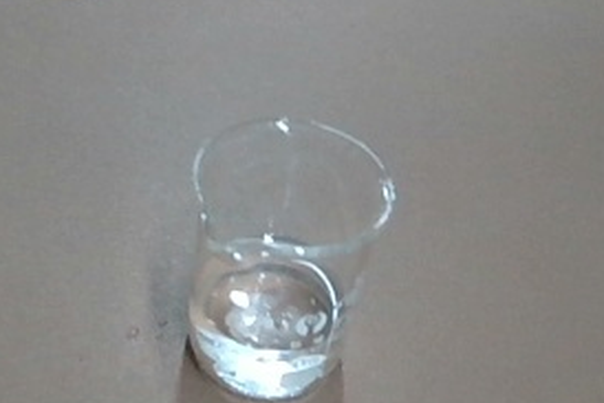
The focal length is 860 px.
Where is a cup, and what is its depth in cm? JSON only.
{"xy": [289, 280], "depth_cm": 26.7}
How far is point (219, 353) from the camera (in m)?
0.235
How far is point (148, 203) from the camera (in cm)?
29.5
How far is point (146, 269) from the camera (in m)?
0.272
